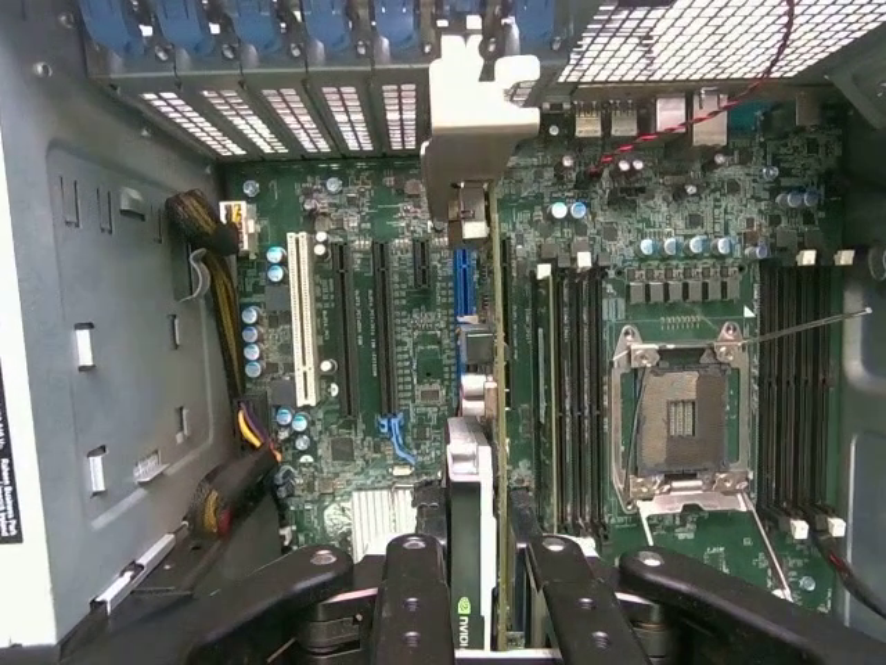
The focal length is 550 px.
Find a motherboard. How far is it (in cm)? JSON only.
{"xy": [647, 263], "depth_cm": 28.6}
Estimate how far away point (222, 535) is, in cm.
21.2
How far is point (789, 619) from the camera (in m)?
0.081
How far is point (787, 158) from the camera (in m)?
0.286
